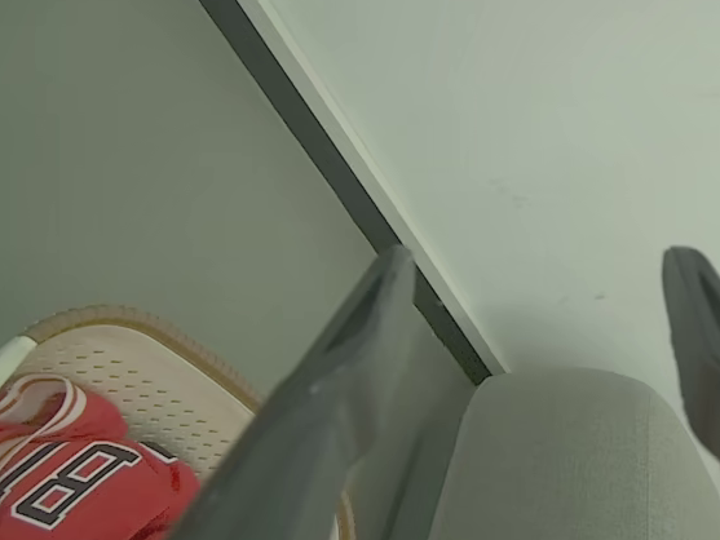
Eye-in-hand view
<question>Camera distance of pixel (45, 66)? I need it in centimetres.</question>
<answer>Approximately 55.3cm</answer>
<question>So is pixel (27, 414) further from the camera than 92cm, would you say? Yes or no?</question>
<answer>No</answer>
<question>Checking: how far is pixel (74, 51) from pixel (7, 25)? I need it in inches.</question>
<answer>Approximately 2.0in</answer>
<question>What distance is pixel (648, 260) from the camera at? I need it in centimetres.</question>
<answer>Approximately 69.2cm</answer>
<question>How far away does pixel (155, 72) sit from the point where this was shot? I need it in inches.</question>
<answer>Approximately 24.8in</answer>
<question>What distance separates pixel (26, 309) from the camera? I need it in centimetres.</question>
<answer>Approximately 51.2cm</answer>
